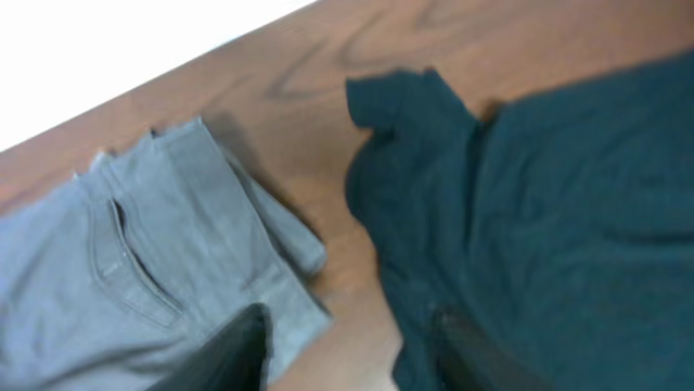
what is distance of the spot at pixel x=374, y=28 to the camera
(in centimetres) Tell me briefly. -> That's 43.2 centimeters.
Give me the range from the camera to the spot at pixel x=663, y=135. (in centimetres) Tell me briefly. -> 35.6 centimeters.
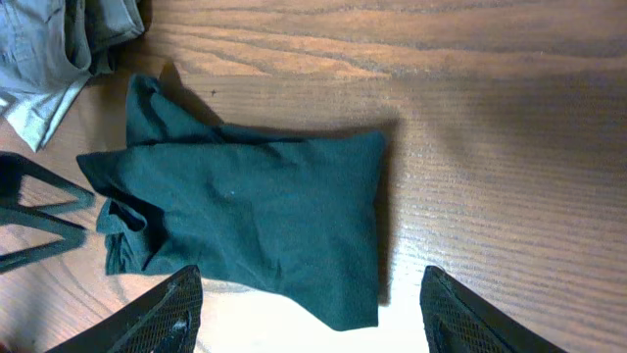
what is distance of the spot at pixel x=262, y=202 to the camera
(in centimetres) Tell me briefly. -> That's 21.9 centimeters.
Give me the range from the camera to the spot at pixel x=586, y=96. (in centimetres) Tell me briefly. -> 17.9 centimeters.
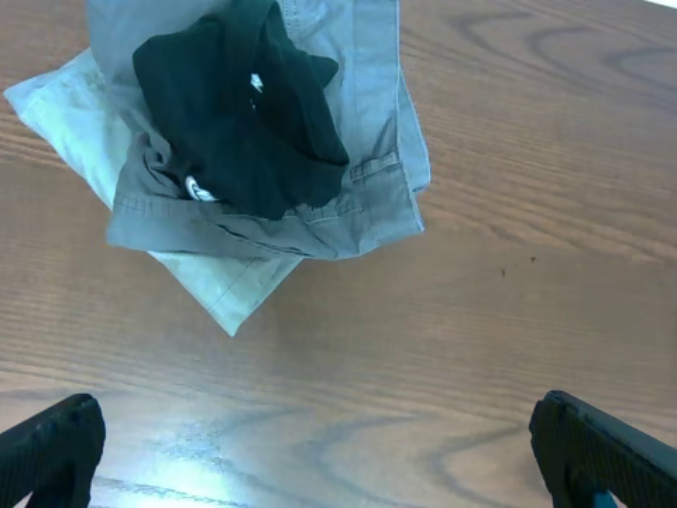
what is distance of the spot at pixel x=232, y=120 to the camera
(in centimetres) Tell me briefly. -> That's 33.7 centimeters.
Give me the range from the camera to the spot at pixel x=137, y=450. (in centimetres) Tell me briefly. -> 35.8 centimeters.
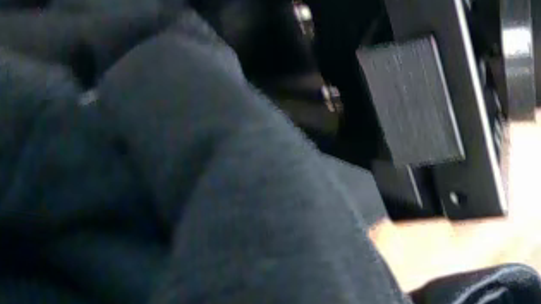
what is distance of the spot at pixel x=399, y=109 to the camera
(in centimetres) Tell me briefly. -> That's 11.2 centimeters.
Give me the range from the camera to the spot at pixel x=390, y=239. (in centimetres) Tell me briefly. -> 23.9 centimeters.
